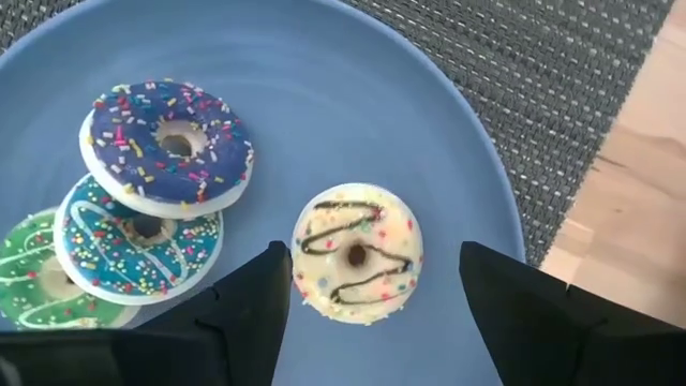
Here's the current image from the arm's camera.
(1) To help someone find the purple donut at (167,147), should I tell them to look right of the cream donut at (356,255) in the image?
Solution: No
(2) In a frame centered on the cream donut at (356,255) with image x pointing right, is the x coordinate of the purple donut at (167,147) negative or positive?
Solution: Negative
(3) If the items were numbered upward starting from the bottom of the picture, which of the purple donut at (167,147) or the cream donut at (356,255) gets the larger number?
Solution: The purple donut
